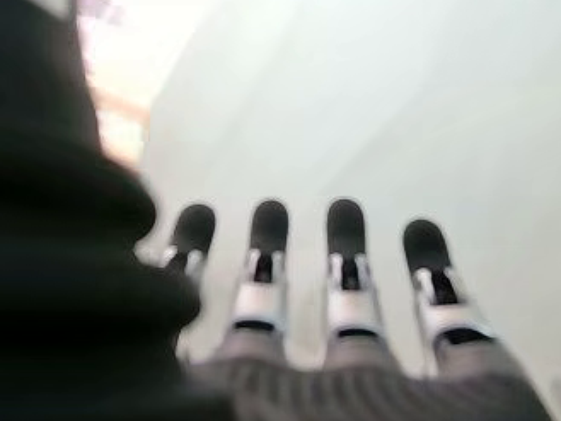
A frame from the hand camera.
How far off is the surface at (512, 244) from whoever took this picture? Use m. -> about 0.35 meters
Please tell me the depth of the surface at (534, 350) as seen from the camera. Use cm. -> about 34 centimeters
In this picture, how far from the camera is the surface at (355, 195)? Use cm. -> about 45 centimeters
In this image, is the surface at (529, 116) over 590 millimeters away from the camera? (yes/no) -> no
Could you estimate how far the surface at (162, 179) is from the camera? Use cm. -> about 80 centimeters
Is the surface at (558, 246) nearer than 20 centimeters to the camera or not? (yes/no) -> no
